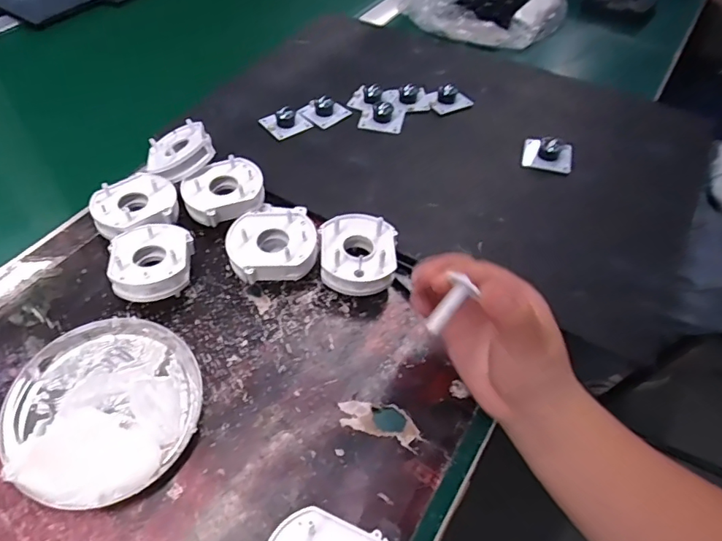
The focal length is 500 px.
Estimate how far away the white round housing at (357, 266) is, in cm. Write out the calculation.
Opposite edges: (358, 213), (358, 296)
True span: about 6.7 cm
Span in pixels = 296 - 213 = 83 px
Depth = focal length * true span / span in pixels = 500 * 6.7 / 83 = 40.4 cm
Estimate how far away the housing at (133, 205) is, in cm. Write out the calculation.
Opposite edges: (90, 215), (177, 192)
True span: about 7.9 cm
Span in pixels = sqrt((177 - 90)^2 + (215 - 192)^2) = 90 px
Depth = focal length * true span / span in pixels = 500 * 7.9 / 90 = 43.9 cm
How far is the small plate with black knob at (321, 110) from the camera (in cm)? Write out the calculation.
Opposite edges: (298, 111), (352, 113)
True span: about 6.0 cm
Span in pixels = sqrt((352 - 298)^2 + (113 - 111)^2) = 54 px
Depth = focal length * true span / span in pixels = 500 * 6.0 / 54 = 55.6 cm
